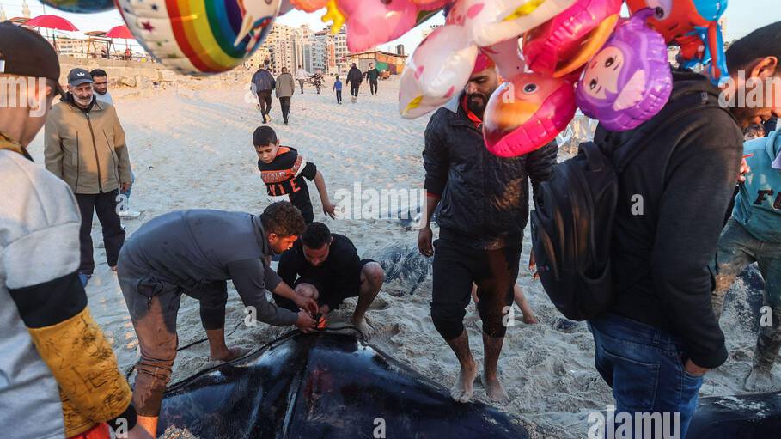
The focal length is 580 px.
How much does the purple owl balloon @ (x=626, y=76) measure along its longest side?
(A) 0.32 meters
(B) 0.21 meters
A
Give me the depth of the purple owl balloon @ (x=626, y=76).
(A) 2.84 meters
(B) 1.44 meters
B
